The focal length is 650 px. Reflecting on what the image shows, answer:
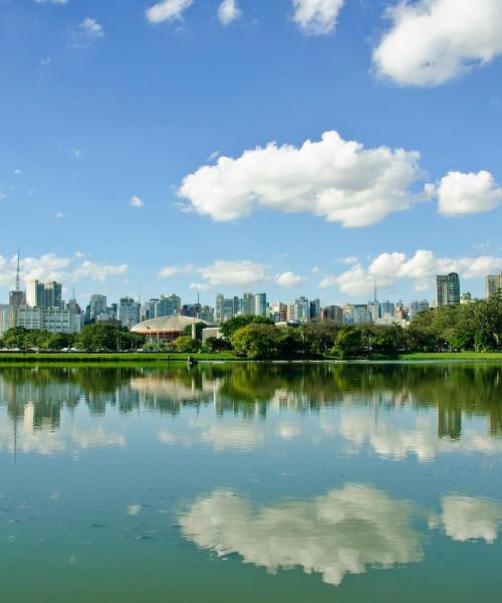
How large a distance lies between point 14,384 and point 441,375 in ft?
115

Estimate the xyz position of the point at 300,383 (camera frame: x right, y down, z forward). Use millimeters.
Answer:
(3557, 5857, 46500)

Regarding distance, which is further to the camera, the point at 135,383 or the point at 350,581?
the point at 135,383

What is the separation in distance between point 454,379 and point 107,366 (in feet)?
140

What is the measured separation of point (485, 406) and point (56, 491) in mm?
22647

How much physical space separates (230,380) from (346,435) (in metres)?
29.9

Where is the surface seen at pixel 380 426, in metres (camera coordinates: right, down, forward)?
(4.75, 4.61, 23.94)

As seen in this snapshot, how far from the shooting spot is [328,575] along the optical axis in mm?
9742

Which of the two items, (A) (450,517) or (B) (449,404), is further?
(B) (449,404)

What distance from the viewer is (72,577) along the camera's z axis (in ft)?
31.7

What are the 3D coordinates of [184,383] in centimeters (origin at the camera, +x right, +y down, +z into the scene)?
(-504, 618, 4903)

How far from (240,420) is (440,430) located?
7753mm

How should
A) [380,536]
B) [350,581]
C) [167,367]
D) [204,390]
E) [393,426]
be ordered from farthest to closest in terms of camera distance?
[167,367]
[204,390]
[393,426]
[380,536]
[350,581]

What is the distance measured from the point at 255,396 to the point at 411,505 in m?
23.5

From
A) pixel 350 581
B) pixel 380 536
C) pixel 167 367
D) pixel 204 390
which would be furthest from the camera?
pixel 167 367

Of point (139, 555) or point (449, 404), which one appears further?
point (449, 404)

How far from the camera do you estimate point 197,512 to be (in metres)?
12.7

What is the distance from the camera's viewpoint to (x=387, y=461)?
57.3ft

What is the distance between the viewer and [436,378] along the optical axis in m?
52.5

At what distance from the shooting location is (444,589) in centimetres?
927

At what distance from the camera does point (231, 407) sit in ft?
101

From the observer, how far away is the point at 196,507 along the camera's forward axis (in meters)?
13.1

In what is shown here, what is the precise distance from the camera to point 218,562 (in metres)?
10.1
